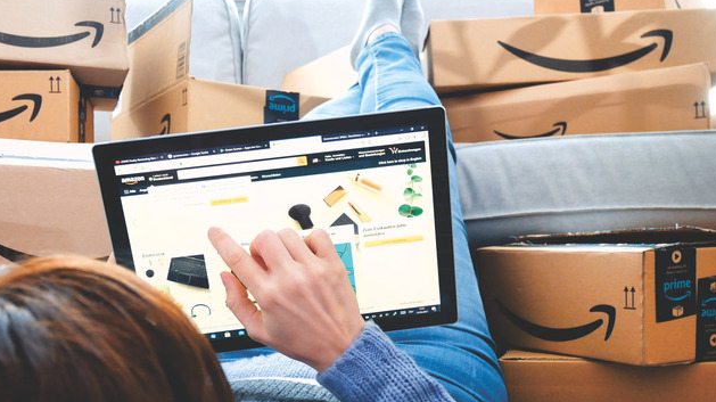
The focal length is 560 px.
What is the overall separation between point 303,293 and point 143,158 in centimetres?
24

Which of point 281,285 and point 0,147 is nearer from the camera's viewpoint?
point 281,285

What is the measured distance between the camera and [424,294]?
59 cm

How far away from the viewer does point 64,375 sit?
23 cm

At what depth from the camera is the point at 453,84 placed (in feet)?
3.70

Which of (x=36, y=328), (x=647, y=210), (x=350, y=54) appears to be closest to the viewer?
(x=36, y=328)

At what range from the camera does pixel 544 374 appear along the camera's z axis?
733 mm

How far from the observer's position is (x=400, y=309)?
0.59m

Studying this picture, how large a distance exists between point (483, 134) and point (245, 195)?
2.23 ft

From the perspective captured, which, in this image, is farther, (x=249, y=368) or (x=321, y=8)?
(x=321, y=8)

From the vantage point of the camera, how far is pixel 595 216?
0.94 meters

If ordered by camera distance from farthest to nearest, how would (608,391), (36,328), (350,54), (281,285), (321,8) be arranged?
(321,8)
(350,54)
(608,391)
(281,285)
(36,328)

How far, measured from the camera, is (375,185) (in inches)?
23.1

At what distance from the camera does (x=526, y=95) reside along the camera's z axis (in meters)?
1.10

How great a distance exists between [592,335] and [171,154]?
1.84 feet

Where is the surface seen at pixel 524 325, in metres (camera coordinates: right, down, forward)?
(0.24, 0.18, 0.80)

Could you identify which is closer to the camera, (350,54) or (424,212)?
(424,212)

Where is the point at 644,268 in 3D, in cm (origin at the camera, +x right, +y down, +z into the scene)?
(35, 8, 66)

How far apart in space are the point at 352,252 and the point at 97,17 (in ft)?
2.39

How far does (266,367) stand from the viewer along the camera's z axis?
0.60m

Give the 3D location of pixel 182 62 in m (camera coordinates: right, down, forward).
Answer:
(-0.32, -0.26, 1.04)

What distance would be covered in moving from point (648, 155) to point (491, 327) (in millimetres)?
414

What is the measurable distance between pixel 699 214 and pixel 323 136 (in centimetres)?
72
